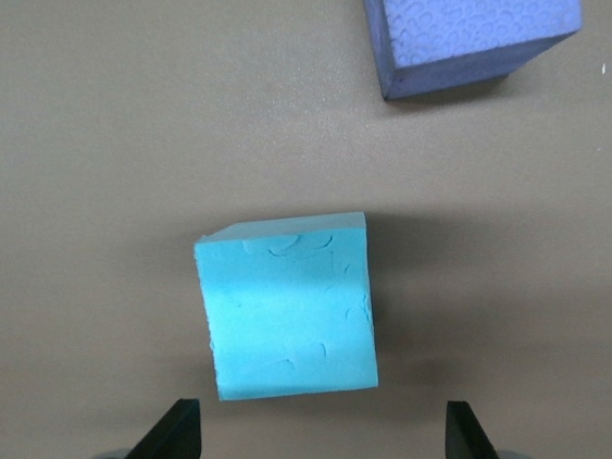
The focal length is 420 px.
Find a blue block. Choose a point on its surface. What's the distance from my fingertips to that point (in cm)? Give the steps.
Where the fingertips would meet: at (324, 411), depth: about 16.4 cm
Blue block: at (286, 282), depth: about 14.9 cm
Ahead = object depth - fingertip depth = 14.9 - 16.4 = -1.5 cm
Right of the fingertips: about -1.3 cm
Down from the fingertips: about -5.1 cm
Total distance = sqrt(ahead^2 + right^2 + down^2) = sqrt((-1.5)^2 + (-1.3)^2 + (-5.1)^2) = 5.5 cm
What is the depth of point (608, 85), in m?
0.192
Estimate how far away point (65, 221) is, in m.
0.207
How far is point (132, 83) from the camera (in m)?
0.193
